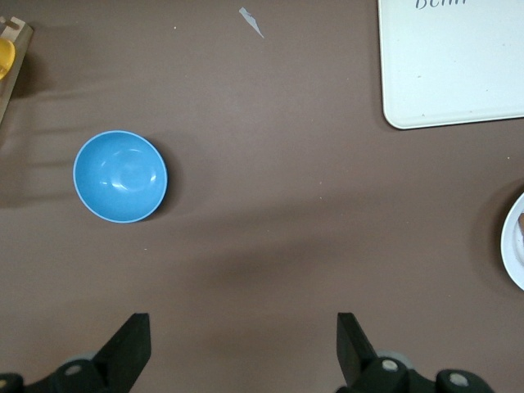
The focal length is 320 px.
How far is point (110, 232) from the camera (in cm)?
52.1
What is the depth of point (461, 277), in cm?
54.9
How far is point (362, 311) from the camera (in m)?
0.553
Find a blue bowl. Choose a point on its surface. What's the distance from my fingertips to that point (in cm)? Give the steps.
Where the fingertips would meet: pixel (244, 320), depth ≈ 16.4 cm
Blue bowl: pixel (120, 176), depth ≈ 49.5 cm
Ahead = object depth - fingertip depth = 49.5 - 16.4 = 33.1 cm
Right of the fingertips ≈ -21.5 cm
Down from the fingertips ≈ -9.9 cm
Straight-line distance = sqrt(ahead^2 + right^2 + down^2) = sqrt(33.1^2 + (-21.5)^2 + (-9.9)^2) = 40.7 cm
